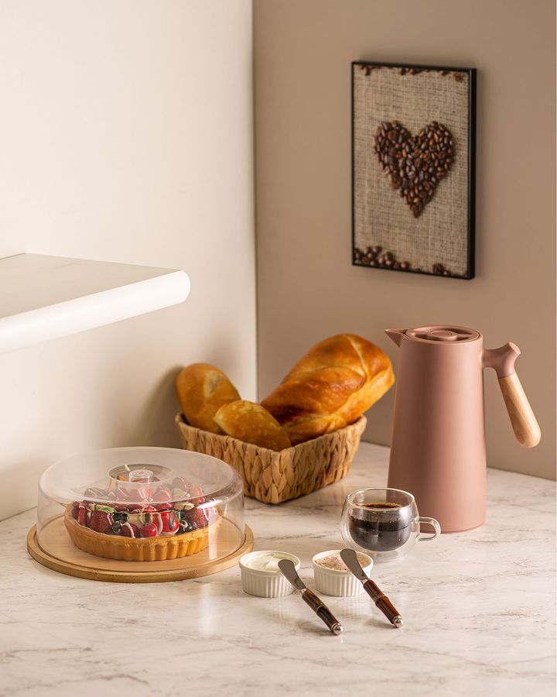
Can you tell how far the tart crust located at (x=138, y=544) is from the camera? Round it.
199 centimetres
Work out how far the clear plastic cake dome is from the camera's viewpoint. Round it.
199 centimetres
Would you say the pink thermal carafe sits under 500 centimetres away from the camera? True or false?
true
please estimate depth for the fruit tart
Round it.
199 centimetres
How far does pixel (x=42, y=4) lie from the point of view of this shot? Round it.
204 centimetres
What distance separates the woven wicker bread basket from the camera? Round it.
215 centimetres
